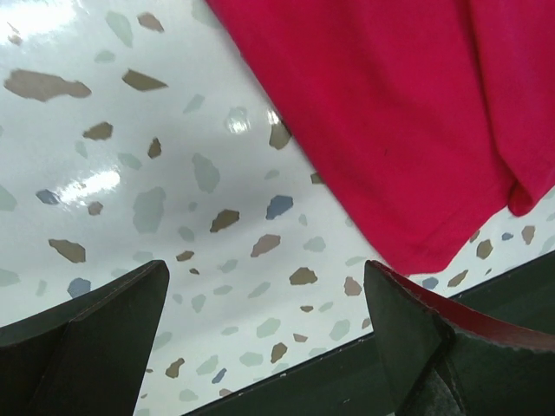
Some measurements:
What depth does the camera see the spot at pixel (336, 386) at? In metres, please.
0.281 meters

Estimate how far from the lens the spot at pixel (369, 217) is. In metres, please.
0.213 meters

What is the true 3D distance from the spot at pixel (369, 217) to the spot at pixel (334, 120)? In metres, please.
0.068 meters

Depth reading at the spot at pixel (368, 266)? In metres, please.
0.140 meters

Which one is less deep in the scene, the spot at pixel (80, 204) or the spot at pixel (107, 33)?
The spot at pixel (107, 33)

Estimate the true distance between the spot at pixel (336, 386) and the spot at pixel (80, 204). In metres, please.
0.239 meters

